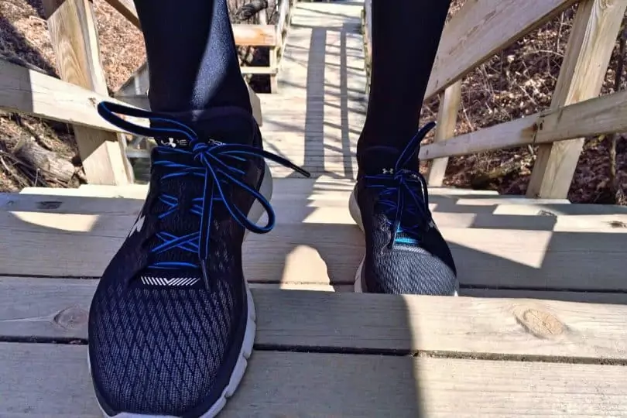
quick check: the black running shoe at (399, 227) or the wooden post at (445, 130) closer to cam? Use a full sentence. Measured from the camera, the closer of the black running shoe at (399, 227) and the wooden post at (445, 130) is the black running shoe.
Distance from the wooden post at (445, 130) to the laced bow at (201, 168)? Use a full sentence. The distance from the laced bow at (201, 168) to the wooden post at (445, 130) is 1.130 m.
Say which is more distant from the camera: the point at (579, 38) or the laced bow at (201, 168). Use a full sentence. Between the point at (579, 38) and the laced bow at (201, 168), the more distant from the lens is the point at (579, 38).
